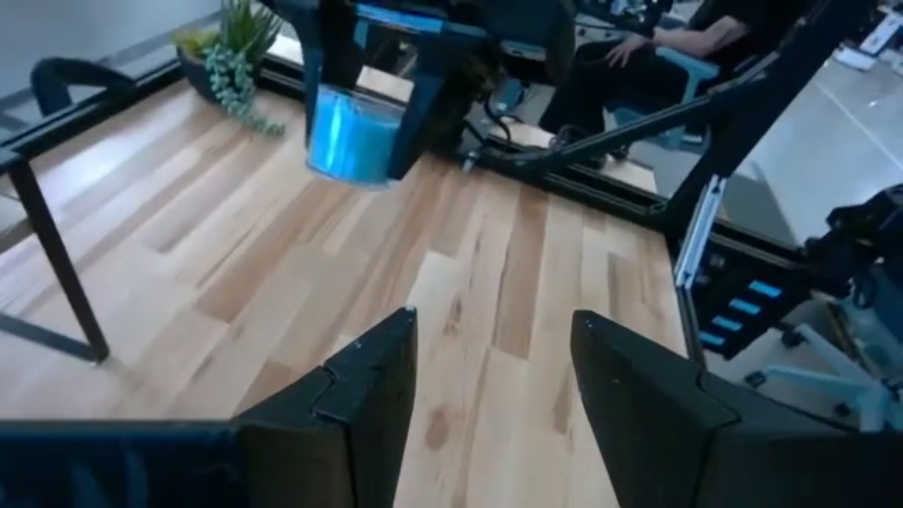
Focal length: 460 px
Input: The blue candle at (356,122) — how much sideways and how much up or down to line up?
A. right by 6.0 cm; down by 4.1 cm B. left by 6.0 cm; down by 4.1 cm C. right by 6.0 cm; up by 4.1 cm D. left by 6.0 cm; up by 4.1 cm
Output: D
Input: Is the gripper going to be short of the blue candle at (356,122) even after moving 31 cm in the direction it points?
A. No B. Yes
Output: A
